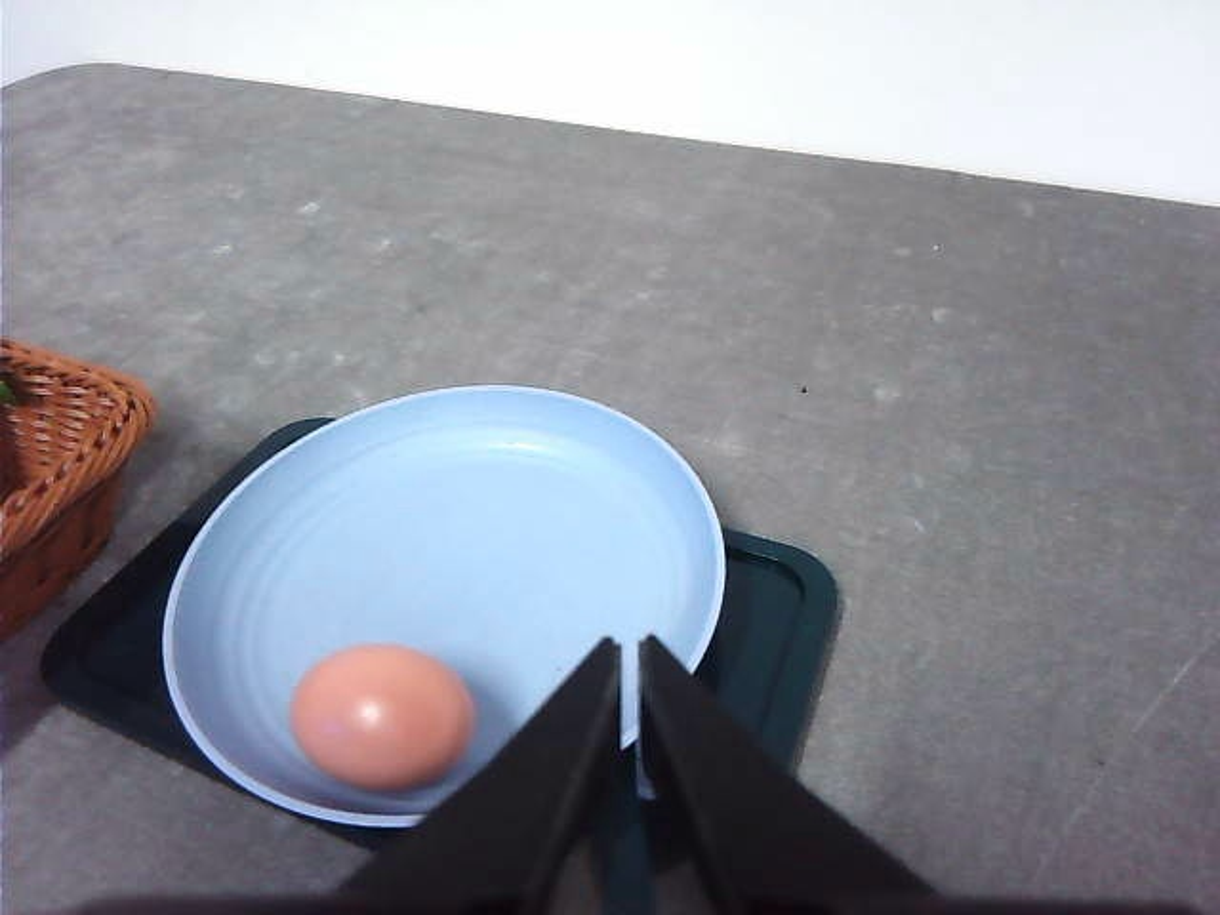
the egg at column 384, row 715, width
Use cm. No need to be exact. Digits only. 5
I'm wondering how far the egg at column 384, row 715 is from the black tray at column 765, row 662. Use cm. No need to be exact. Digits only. 13
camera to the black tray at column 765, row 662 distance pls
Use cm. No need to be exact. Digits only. 31
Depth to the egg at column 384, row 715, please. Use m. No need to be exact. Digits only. 0.26
